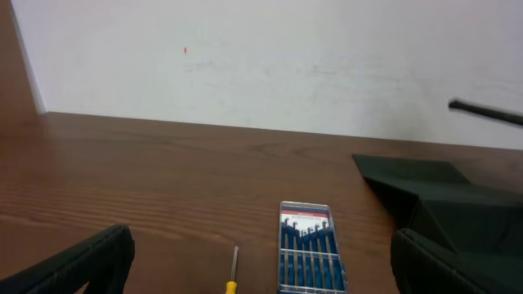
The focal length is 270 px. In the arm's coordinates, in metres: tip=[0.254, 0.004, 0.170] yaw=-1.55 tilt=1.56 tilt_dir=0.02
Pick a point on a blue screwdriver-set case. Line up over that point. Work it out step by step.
Blue screwdriver-set case: pixel (311, 269)
Going straight down, the gripper lands: below the image
Offset right in the image ≈ 0.063 m
Offset up in the image ≈ 0.122 m
Image right, in the arm's axes = (cos(yaw), sin(yaw)) = (cos(-1.55), sin(-1.55)) = (0.021, -1.000)
Image up, in the arm's axes = (-sin(yaw), cos(yaw)) = (1.000, 0.021)
Move = offset right × image right + offset up × image up = 0.063 × (0.021, -1.000) + 0.122 × (1.000, 0.021) = (0.123, -0.060) m
New position = tip + move = (0.254, 0.004) + (0.123, -0.060) = (0.377, -0.056) m
Distance to move = √(0.123² + (-0.060)²) = 0.137 m
Lined up already (within 0.02 m)? 0.137 ≥ 0.02, so no
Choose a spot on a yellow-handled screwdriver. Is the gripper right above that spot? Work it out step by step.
Yellow-handled screwdriver: pixel (233, 280)
Going straight down, the gripper lands: below the image
Offset right in the image ≈ -0.020 m
Offset up in the image ≈ 0.115 m
Image right, in the arm's axes = (cos(yaw), sin(yaw)) = (cos(-1.55), sin(-1.55)) = (0.021, -1.000)
Image up, in the arm's axes = (-sin(yaw), cos(yaw)) = (1.000, 0.021)
Move = offset right × image right + offset up × image up = -0.020 × (0.021, -1.000) + 0.115 × (1.000, 0.021) = (0.115, 0.022) m
New position = tip + move = (0.254, 0.004) + (0.115, 0.022) = (0.369, 0.026) m
Distance to move = √(0.115² + 0.022²) = 0.117 m
Lined up (within 0.02 m)? 0.117 ≥ 0.02, so no
